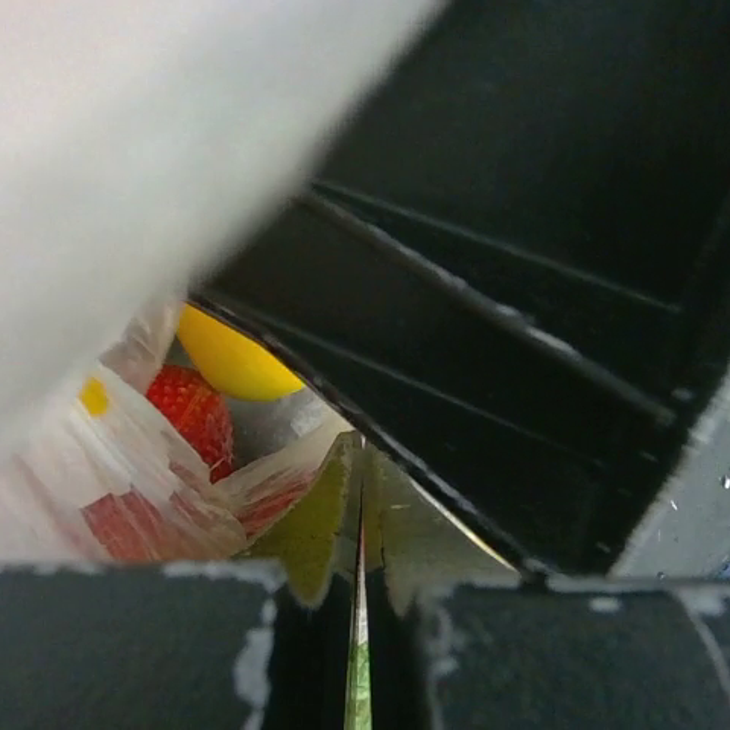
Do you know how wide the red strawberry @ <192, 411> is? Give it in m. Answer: Roughly 0.012 meters
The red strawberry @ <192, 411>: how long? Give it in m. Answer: Roughly 0.025 meters
